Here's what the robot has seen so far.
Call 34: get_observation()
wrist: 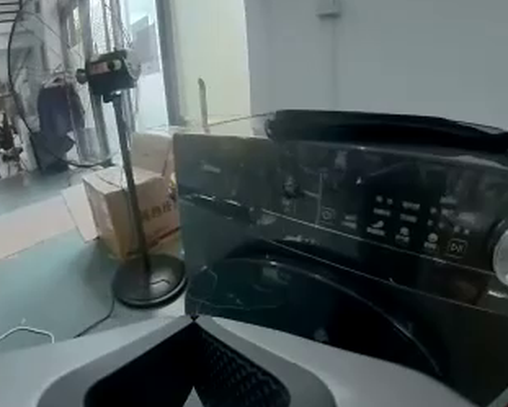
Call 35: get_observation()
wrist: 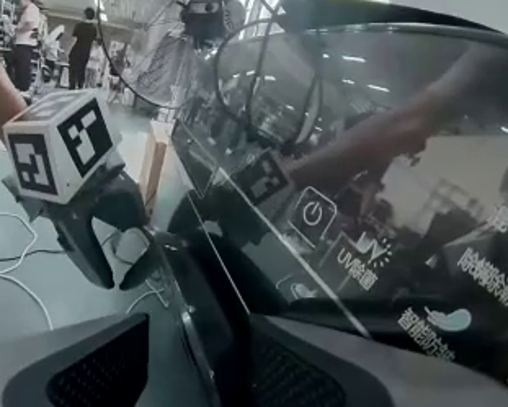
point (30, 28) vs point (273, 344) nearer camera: point (273, 344)
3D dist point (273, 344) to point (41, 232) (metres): 1.26
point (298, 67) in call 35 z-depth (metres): 0.12
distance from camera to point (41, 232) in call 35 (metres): 0.87
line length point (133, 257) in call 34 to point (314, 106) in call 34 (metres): 1.21
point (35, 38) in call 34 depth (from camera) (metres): 2.37
